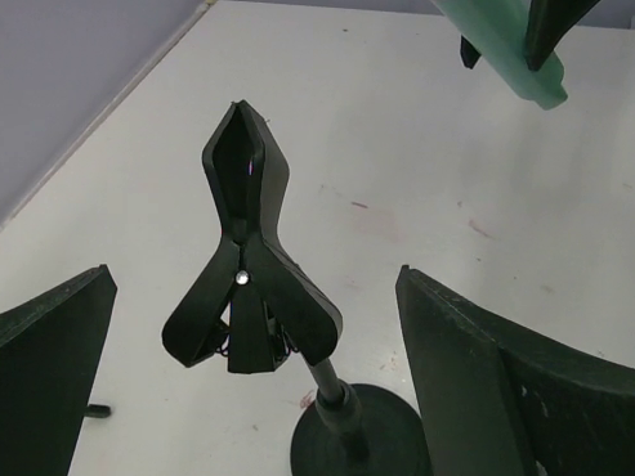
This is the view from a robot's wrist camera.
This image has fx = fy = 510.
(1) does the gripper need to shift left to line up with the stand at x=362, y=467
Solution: No
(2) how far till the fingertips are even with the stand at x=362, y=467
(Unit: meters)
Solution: About 0.016 meters along the axis.
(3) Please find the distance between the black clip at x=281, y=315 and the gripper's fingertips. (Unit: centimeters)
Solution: Distance is 1.5 centimeters.
